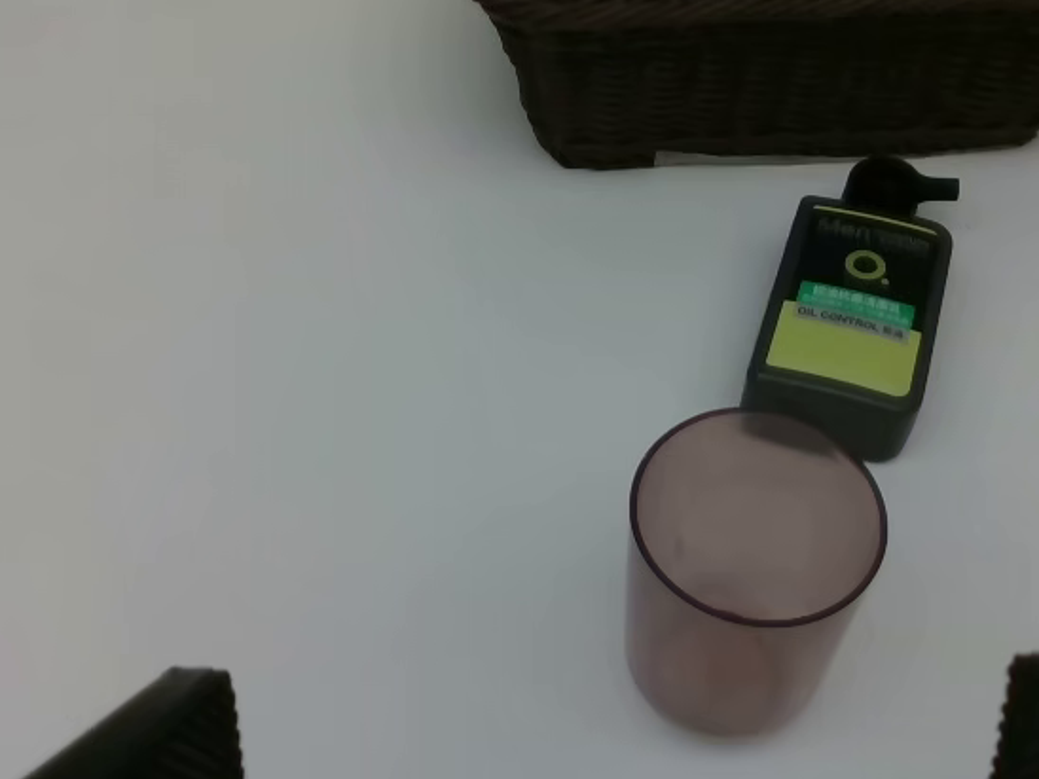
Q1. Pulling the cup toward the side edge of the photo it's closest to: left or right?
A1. right

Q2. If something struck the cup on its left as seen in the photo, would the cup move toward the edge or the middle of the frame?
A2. the edge

